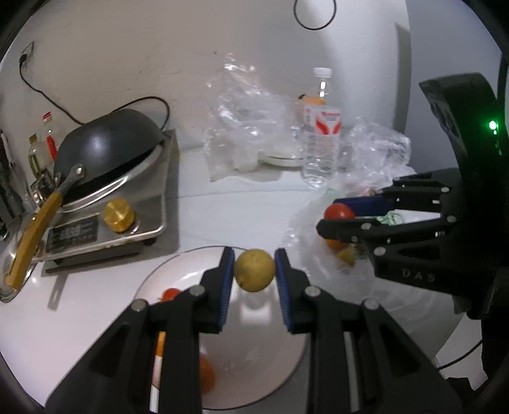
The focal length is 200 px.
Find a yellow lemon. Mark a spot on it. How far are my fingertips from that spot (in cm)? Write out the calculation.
Where the fingertips would meet: at (252, 256), depth ≈ 13.1 cm
Yellow lemon: at (254, 270), depth ≈ 10.4 cm
Ahead = object depth - fingertip depth = 10.4 - 13.1 = -2.7 cm
Right of the fingertips ≈ 0.1 cm
Down from the fingertips ≈ 0.1 cm
Straight-line distance = √(ahead² + right² + down²) = √((-2.7)² + 0.1² + 0.1²) = 2.7 cm
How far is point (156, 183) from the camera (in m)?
0.260
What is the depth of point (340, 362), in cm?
4.0
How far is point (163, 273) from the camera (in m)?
0.197
